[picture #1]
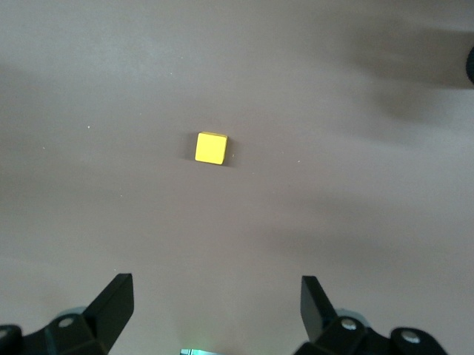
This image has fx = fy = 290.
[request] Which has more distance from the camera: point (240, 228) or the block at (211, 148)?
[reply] point (240, 228)
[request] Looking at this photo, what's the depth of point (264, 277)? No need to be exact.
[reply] about 62 centimetres
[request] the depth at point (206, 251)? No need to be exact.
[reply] about 61 centimetres
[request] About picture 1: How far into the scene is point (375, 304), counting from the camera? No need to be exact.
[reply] about 63 centimetres
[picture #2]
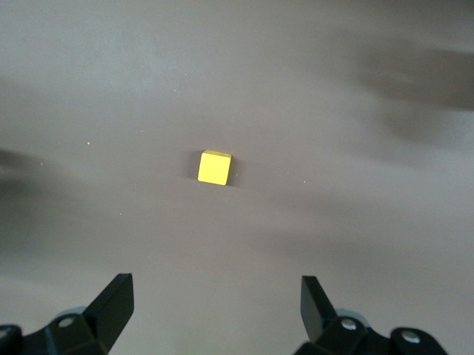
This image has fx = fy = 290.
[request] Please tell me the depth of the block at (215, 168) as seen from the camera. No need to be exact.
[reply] about 49 centimetres
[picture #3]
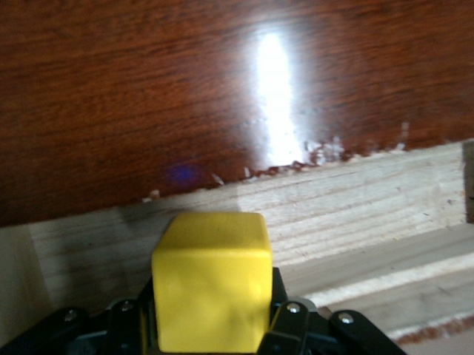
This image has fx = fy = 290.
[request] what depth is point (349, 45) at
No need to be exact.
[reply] about 10 centimetres
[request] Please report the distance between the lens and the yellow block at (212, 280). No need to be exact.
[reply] about 12 centimetres
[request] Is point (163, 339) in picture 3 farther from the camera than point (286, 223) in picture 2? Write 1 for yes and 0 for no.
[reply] 0
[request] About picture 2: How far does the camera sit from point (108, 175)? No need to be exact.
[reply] about 55 centimetres
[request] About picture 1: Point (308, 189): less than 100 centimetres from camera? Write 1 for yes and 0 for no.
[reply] 1
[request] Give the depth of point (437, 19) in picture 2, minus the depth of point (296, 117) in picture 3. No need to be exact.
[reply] 39 centimetres
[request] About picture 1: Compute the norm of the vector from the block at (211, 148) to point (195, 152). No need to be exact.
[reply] about 6 centimetres
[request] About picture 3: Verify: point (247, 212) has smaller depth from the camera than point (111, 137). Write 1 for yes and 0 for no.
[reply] 0
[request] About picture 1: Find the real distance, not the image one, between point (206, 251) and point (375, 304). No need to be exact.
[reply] about 39 centimetres
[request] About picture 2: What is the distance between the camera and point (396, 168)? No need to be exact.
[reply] about 54 centimetres
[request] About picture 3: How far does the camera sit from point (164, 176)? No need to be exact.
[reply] about 9 centimetres
